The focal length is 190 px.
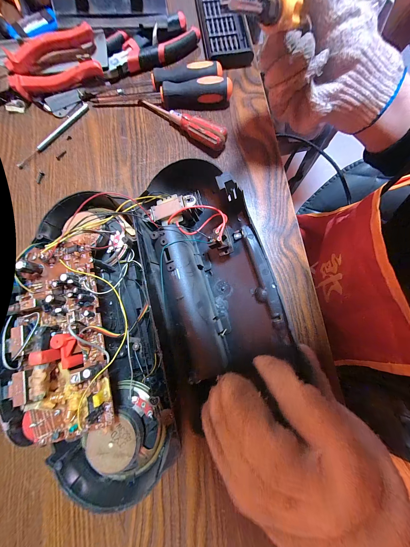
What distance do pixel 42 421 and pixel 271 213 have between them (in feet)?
0.972

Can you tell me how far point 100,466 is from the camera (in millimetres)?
142

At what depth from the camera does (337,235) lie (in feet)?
0.881

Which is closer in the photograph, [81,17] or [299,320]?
[299,320]

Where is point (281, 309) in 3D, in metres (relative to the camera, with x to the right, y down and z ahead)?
(0.075, 0.035, 0.185)

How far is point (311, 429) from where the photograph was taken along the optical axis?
11.1 centimetres

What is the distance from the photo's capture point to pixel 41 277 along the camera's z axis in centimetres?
16.4

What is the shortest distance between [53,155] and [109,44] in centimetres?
17.5

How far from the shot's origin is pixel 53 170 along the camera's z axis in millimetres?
248

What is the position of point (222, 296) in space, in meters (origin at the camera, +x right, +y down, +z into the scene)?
(0.020, 0.026, 0.219)

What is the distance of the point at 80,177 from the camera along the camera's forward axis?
249 mm

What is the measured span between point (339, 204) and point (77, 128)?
0.589 m

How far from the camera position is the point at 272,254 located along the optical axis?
233mm

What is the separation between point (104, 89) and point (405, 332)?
1.521 ft

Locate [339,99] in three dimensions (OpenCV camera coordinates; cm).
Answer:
(13.2, -17.1, 18.5)

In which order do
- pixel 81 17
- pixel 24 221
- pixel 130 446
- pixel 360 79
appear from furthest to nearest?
pixel 81 17 > pixel 24 221 > pixel 360 79 > pixel 130 446

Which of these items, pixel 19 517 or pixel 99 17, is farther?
pixel 99 17

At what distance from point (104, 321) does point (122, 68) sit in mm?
351

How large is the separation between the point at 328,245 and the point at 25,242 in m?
0.423

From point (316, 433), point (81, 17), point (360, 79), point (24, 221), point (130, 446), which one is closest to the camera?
point (316, 433)

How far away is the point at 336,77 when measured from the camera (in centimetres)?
18.0

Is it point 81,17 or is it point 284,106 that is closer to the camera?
point 284,106

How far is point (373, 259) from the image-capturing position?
186mm
